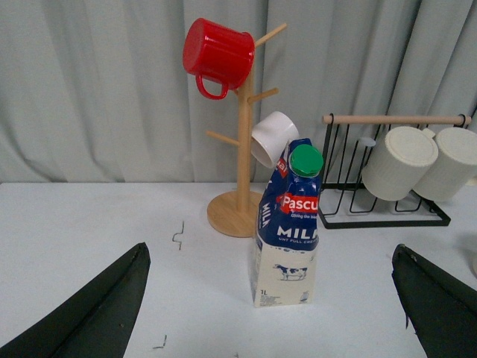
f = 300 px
gripper pushed 6 cm where it points... still short of the milk?
yes
You're trying to reach the milk. Move left or right? Tell me briefly.
Right, as far as I can tell.
